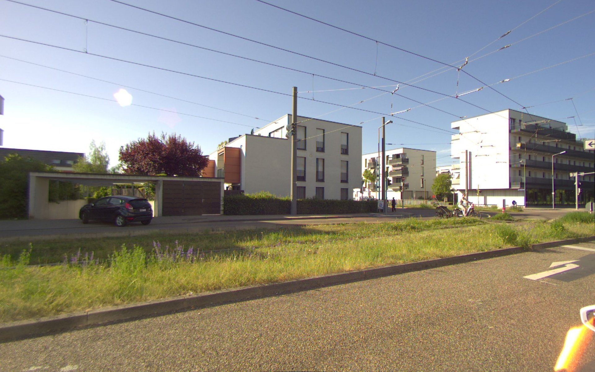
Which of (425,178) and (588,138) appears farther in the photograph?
(425,178)

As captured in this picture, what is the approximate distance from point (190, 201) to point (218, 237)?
1224cm

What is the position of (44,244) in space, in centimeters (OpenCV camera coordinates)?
(-706, 150, 846)

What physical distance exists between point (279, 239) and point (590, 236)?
1074cm

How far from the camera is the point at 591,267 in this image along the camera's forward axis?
6228 mm

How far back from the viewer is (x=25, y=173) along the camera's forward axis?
20.2 metres

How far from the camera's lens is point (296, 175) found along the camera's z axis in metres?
29.8

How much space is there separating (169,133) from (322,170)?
1495 cm

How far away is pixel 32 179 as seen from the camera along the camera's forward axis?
17.1 m

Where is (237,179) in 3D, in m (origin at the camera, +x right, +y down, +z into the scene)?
(-5.69, -0.77, 27.68)

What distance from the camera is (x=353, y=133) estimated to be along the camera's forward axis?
33.6 meters

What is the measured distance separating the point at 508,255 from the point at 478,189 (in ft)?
195

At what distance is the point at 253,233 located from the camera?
433 inches

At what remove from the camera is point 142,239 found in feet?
31.1

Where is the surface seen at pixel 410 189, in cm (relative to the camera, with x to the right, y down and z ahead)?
(2773, 27, 7661)

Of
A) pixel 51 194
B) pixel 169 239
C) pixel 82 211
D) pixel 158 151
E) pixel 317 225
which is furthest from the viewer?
pixel 158 151

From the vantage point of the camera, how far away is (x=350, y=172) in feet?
109

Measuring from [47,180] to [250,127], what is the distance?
684 inches

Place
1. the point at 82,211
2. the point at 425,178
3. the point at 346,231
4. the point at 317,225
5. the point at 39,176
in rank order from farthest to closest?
the point at 425,178 → the point at 39,176 → the point at 82,211 → the point at 317,225 → the point at 346,231

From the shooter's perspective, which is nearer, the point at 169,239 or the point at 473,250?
the point at 473,250

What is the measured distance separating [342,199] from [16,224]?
71.0ft

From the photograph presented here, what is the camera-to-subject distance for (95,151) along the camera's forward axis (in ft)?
167

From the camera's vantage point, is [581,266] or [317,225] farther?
[317,225]
